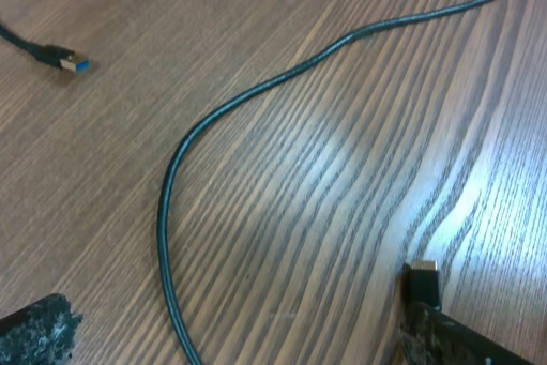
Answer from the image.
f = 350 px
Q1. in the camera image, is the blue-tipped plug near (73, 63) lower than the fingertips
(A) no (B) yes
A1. A

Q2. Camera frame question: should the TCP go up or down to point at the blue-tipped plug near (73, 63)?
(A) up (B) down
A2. A

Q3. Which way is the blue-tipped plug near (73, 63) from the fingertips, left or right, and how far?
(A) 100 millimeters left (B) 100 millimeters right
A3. A

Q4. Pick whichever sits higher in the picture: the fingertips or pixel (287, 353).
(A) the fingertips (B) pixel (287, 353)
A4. A

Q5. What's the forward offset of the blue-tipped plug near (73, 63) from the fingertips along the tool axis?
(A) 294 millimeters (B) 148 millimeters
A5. B

